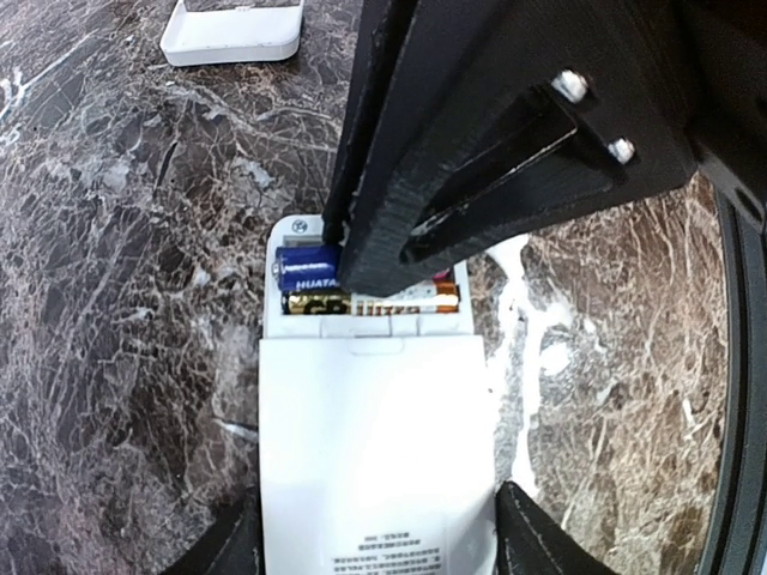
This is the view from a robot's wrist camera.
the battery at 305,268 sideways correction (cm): left: 1.9
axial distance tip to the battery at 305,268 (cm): 2.7
